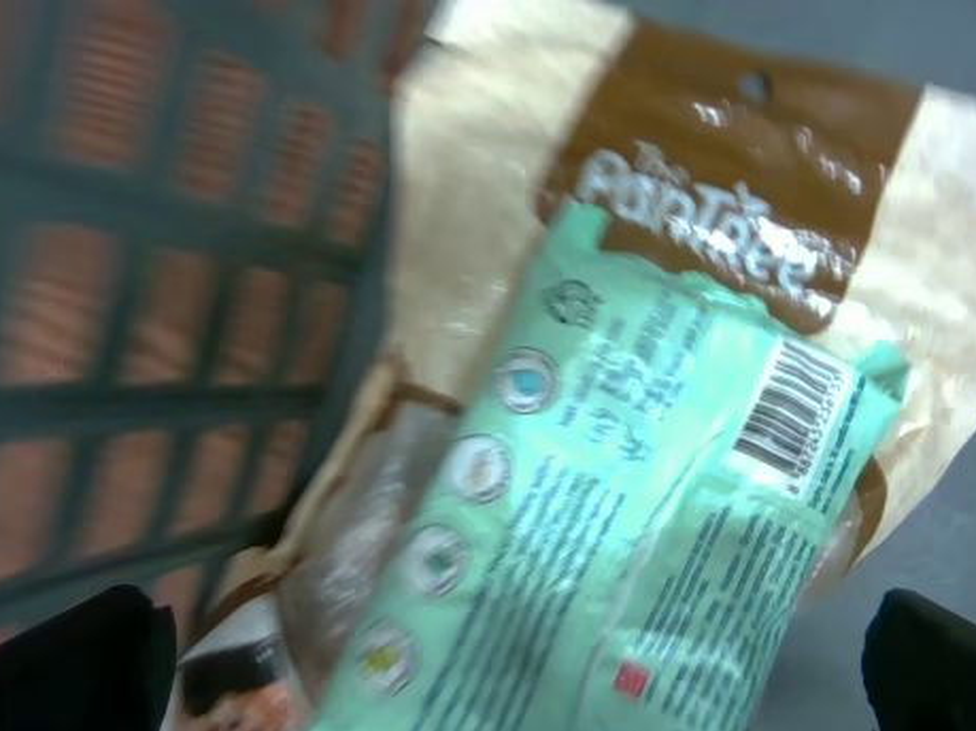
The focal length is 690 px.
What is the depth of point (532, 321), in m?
0.137
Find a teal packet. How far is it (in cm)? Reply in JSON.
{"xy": [568, 636], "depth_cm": 12.8}
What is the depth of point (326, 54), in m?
0.145
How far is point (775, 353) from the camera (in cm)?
13.3
